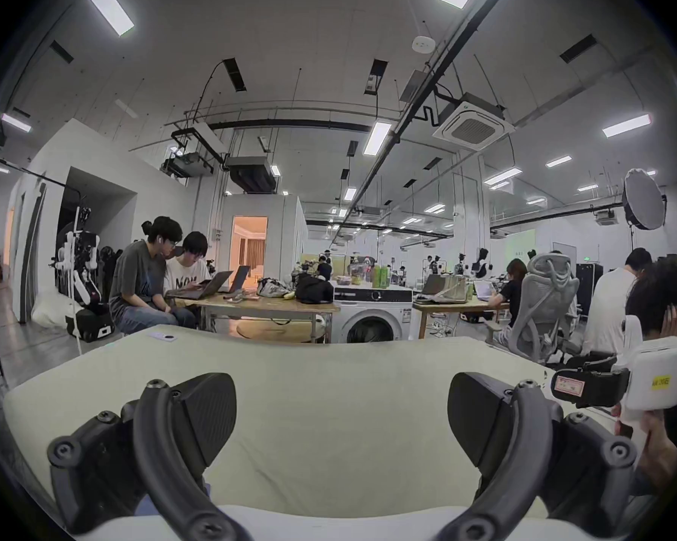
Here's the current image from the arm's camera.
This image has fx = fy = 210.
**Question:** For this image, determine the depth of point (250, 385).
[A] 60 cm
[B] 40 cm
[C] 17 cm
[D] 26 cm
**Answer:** [A] 60 cm

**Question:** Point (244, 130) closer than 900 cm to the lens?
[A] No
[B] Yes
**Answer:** [B] Yes

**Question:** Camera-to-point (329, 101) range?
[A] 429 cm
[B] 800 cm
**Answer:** [A] 429 cm

